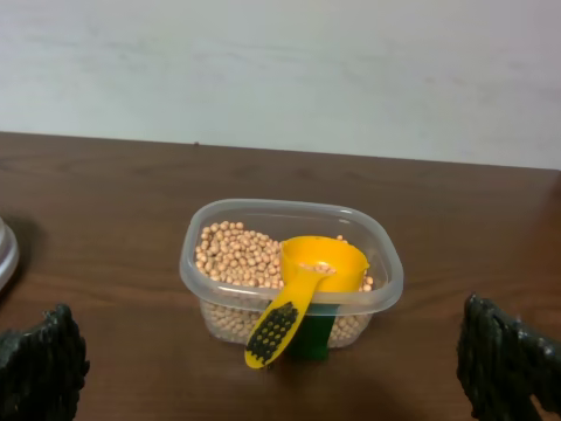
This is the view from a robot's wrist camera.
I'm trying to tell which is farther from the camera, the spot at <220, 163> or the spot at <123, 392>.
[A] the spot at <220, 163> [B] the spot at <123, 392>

[A] the spot at <220, 163>

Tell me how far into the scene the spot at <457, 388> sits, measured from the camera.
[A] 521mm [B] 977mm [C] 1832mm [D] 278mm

[D] 278mm

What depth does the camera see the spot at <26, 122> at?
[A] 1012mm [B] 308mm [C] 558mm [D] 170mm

[C] 558mm

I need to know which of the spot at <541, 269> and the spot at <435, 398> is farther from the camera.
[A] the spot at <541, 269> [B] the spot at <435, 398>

[A] the spot at <541, 269>

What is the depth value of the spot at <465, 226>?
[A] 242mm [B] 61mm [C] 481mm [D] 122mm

[C] 481mm

